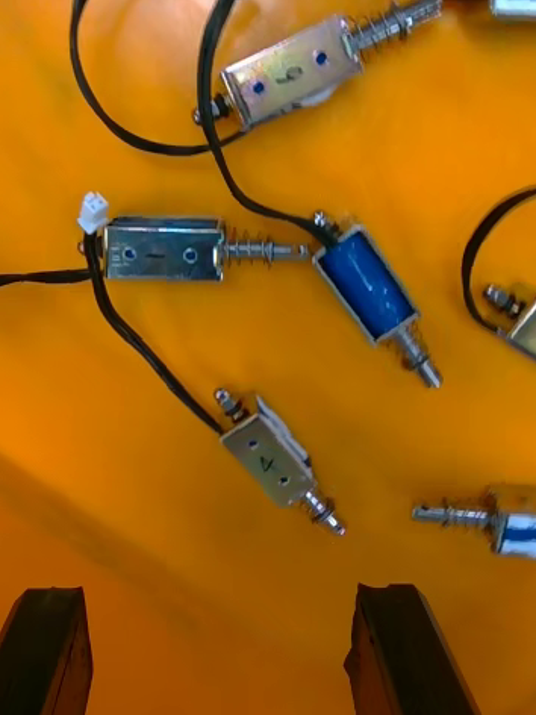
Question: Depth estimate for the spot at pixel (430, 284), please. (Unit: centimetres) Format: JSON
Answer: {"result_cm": 16.7}

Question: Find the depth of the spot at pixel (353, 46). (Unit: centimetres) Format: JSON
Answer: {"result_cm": 13.0}

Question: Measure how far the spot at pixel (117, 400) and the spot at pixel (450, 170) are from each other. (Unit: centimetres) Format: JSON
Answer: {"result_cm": 11.3}

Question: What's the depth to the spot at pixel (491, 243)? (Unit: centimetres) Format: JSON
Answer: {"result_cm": 16.3}

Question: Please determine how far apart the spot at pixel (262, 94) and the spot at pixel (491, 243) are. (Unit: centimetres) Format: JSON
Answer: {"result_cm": 7.5}

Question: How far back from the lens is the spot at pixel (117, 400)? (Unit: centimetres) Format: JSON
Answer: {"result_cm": 17.6}

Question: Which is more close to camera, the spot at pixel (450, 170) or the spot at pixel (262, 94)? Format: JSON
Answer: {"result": "spot at pixel (262, 94)"}

